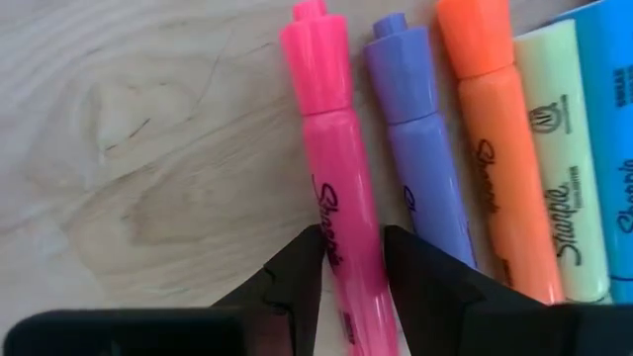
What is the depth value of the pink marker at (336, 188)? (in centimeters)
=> Roughly 9 cm.
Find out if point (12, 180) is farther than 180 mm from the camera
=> No.
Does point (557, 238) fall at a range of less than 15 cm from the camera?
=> Yes.
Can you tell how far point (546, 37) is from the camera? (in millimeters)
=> Depth: 84 mm.
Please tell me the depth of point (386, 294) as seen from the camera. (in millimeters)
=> 101 mm, roughly.
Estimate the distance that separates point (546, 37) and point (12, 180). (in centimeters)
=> About 16 cm, straight-line.
